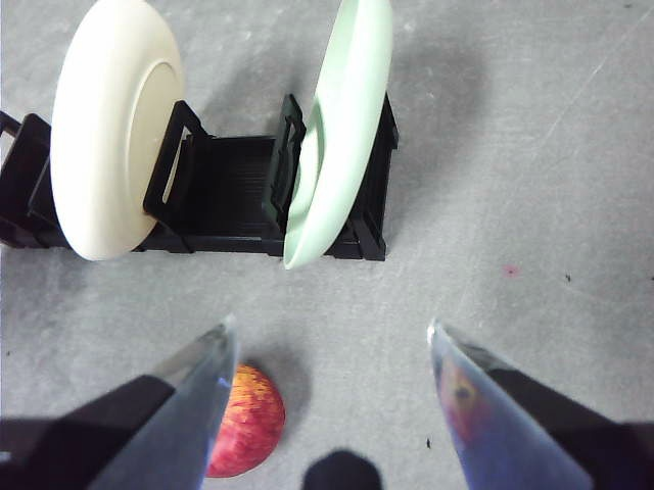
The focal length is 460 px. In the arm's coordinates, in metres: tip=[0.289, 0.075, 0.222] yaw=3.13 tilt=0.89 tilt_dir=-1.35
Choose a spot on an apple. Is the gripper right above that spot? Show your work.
Apple: pixel (244, 421)
Where the gripper would land: (412, 422)
Error right in the image ≈ -0.096 m
Error up in the image ≈ -0.004 m
Image right, in the arm's axes = (cos(yaw), sin(yaw)) = (cos(3.13), sin(3.13)) = (-1.000, 0.012)
Image up, in the arm's axes = (-sin(yaw), cos(yaw)) = (-0.012, -1.000)
Move = error right × image right + error up × image up = -0.096 × (-1.000, 0.012) + (-0.004) × (-0.012, -1.000) = (0.096, 0.003) m
New position = tip + move = (0.289, 0.075) + (0.096, 0.003) = (0.385, 0.078) m
Distance to move = √(0.096² + 0.003²) = 0.096 m
Lined up (within 0.02 m)? 0.096 ≥ 0.02, so no
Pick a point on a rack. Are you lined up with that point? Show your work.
Rack: pixel (221, 195)
Where the gripper would land: (412, 422)
Error right in the image ≈ -0.162 m
Error up in the image ≈ 0.200 m
Image right, in the arm's axes = (cos(yaw), sin(yaw)) = (cos(3.13), sin(3.13)) = (-1.000, 0.012)
Image up, in the arm's axes = (-sin(yaw), cos(yaw)) = (-0.012, -1.000)
Move = error right × image right + error up × image up = -0.162 × (-1.000, 0.012) + 0.200 × (-0.012, -1.000) = (0.160, -0.202) m
New position = tip + move = (0.289, 0.075) + (0.160, -0.202) = (0.449, -0.127) m
Distance to move = √(0.160² + (-0.202)²) = 0.258 m
Lined up (within 0.02 m)? 0.258 ≥ 0.02, so no
